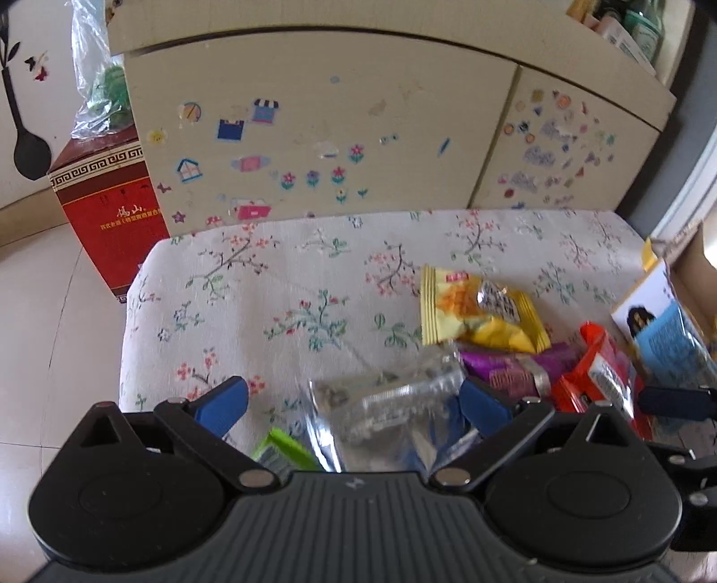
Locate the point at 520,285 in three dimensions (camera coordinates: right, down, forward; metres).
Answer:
(0.131, -0.012, 0.240)

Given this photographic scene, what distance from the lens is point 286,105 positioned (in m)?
0.182

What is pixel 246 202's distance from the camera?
0.235m

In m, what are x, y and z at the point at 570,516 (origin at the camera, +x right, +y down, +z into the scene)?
(0.040, 0.040, 0.042)

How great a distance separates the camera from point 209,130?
18.1 centimetres

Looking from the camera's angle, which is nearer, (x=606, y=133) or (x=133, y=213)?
(x=606, y=133)

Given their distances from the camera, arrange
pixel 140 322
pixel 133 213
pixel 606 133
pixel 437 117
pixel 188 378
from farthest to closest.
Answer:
pixel 133 213
pixel 606 133
pixel 437 117
pixel 140 322
pixel 188 378

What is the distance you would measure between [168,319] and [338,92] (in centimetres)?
18.2

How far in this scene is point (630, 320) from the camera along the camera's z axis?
20.2 centimetres

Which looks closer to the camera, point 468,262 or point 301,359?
point 301,359

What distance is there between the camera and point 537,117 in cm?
21.9

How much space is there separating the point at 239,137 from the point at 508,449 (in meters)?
0.219

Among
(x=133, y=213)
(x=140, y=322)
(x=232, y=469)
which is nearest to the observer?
(x=232, y=469)

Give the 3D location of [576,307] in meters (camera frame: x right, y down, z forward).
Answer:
(0.181, 0.006, 0.230)

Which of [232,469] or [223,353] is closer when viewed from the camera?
[232,469]

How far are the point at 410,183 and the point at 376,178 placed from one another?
1.20 inches

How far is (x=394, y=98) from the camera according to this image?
19.3 centimetres

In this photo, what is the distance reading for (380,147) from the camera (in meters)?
0.224

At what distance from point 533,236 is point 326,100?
0.732ft

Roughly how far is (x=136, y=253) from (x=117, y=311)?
5.54 inches

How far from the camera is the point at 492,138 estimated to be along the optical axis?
0.778ft

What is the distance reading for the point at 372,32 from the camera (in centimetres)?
15.4

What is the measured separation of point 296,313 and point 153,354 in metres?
0.095
